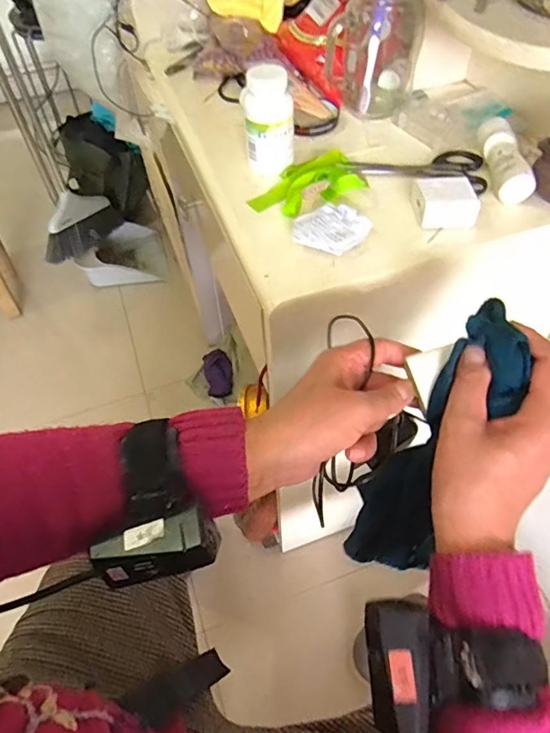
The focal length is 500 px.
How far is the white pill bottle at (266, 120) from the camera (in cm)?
51.6
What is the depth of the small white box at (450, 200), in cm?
48.3
